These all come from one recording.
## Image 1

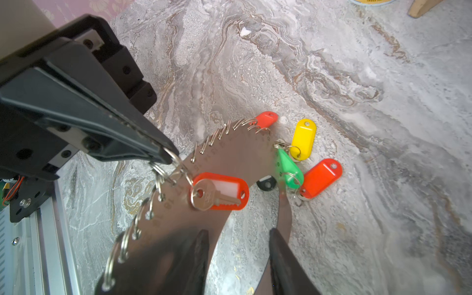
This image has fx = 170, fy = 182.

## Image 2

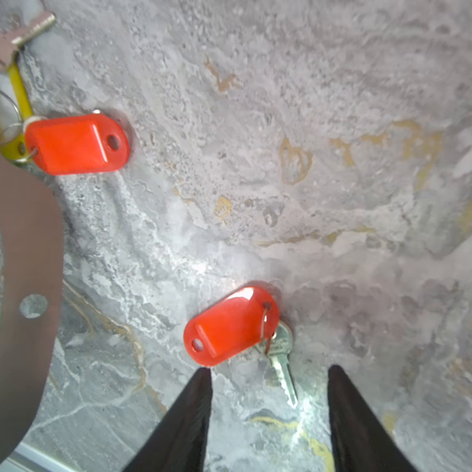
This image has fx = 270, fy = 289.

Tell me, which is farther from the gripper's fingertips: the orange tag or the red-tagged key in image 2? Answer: The red-tagged key
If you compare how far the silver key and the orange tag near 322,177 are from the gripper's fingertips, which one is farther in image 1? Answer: The orange tag
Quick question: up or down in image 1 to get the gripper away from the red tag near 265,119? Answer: Down
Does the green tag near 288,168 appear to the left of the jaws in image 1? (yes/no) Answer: No
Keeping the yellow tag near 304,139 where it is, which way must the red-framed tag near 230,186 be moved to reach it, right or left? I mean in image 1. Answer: Right
